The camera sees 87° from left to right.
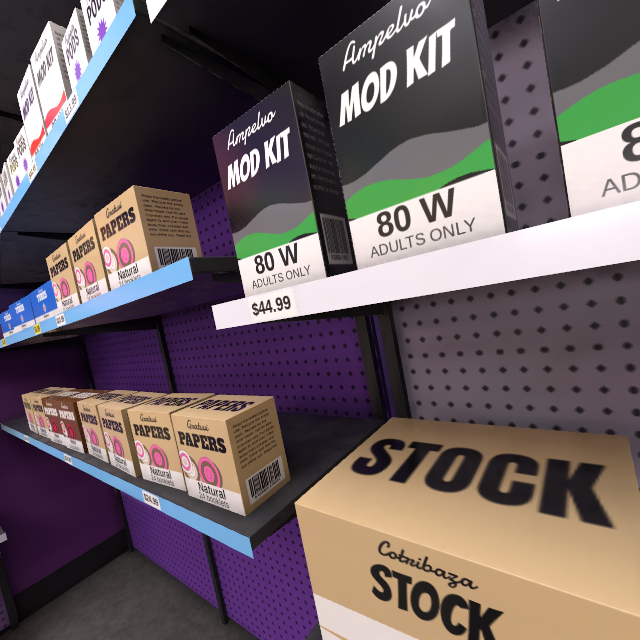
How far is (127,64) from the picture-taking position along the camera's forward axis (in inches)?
14.10

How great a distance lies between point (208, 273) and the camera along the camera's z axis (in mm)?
335

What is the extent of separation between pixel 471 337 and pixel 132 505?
1569 mm

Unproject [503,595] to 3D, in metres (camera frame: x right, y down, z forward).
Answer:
(0.109, 0.163, 0.198)

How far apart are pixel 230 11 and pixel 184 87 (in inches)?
5.58

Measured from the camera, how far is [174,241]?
1.387 ft

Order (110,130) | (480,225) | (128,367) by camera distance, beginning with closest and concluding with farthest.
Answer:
(480,225), (110,130), (128,367)

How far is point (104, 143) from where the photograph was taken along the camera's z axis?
49.2 cm

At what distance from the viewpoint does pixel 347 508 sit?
0.281 m

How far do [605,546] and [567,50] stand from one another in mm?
265

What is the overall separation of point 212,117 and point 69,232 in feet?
1.968

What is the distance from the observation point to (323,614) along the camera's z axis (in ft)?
0.999

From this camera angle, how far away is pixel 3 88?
0.706 metres

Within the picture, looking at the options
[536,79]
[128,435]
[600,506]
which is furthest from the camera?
[128,435]

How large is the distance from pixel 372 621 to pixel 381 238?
0.981ft

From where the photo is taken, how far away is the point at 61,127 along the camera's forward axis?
440 mm

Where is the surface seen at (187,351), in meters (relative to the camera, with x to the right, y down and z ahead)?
(-0.370, 0.088, 0.931)

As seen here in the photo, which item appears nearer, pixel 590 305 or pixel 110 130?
pixel 590 305

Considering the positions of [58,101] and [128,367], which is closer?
[58,101]

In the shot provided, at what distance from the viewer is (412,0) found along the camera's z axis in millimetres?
176

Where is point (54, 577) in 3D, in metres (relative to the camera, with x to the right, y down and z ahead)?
(-1.032, 1.001, 1.296)

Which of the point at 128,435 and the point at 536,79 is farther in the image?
the point at 128,435

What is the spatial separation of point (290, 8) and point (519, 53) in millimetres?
267
